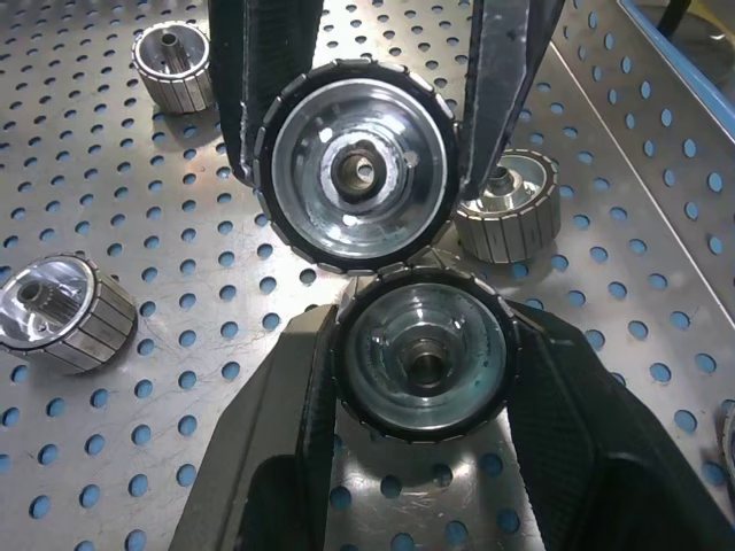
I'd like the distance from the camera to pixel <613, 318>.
0.14 m.
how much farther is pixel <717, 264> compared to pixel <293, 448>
0.08 m.
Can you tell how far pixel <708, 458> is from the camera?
0.12 m.
